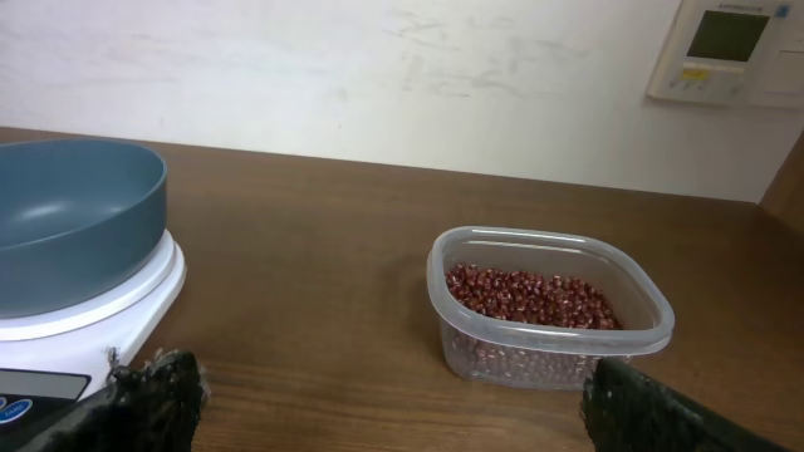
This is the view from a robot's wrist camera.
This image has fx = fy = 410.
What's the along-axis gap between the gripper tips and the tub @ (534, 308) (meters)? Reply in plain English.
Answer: Something like 0.183 m.
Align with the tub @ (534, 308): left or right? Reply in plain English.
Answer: Confirmed: right.
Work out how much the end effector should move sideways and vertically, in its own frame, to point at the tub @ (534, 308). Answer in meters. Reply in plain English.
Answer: Move 0.102 m to the right and 0.114 m down.
